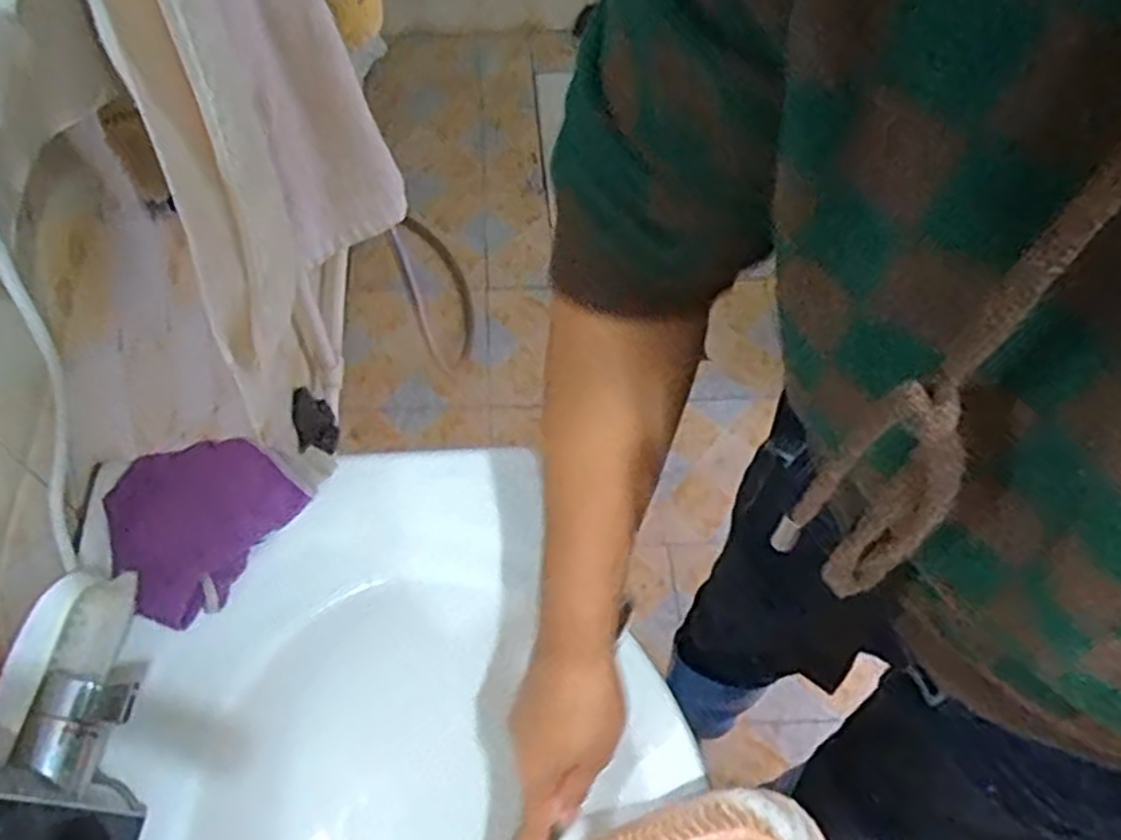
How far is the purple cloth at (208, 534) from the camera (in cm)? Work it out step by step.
Opposite edges: (270, 456), (137, 612)
Actual size ~ 14.8 cm
Size in pixels = sqrt((270 - 137)**2 + (612 - 456)**2) = 205 px
Focal length ~ 810 px
Distance from the camera = focal length * actual size / size in pixels = 810 * 14.8 / 205 = 58.5 cm
